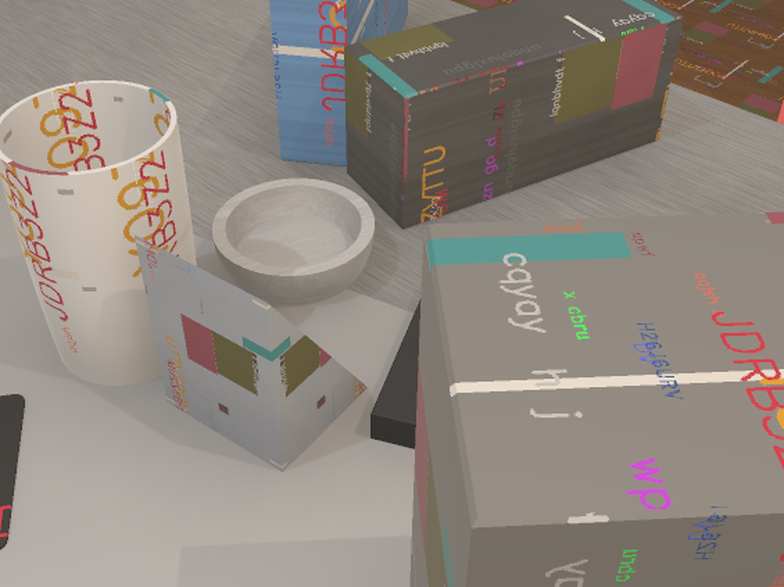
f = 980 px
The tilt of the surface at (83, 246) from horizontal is 89 deg.
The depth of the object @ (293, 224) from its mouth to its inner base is 0.012 metres.
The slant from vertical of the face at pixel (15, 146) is 0 deg.
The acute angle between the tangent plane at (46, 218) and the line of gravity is 0 deg.
